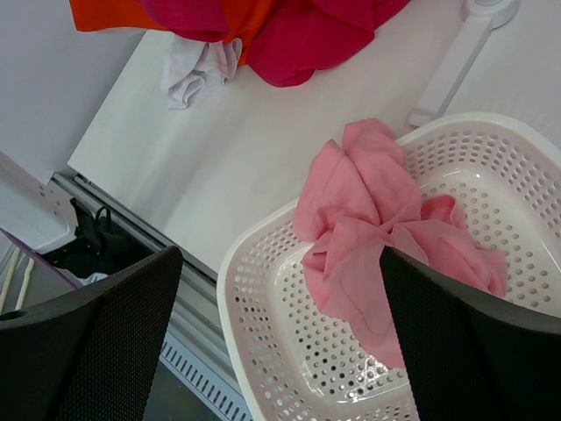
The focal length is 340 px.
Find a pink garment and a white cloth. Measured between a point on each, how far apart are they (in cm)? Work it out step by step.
Pink garment: at (359, 206), depth ≈ 34.1 cm
White cloth: at (197, 66), depth ≈ 55.9 cm
Offset in the image plane ≈ 31.9 cm
Depth offset = 55.9 − 34.1 = 21.8 cm
Straight-line distance = √(offset in the image plane² + depth offset²) = √(31.9² + 21.8²) = 38.6 cm
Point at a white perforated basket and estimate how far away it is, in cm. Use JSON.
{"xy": [302, 367], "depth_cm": 39.8}
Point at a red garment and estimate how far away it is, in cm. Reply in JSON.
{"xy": [308, 35], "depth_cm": 46.7}
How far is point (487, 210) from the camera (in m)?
0.365
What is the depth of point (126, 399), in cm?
9.9
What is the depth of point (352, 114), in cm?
47.0
